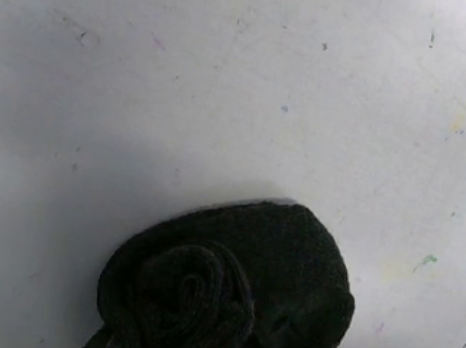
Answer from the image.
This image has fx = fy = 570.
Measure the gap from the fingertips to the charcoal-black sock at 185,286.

21 mm

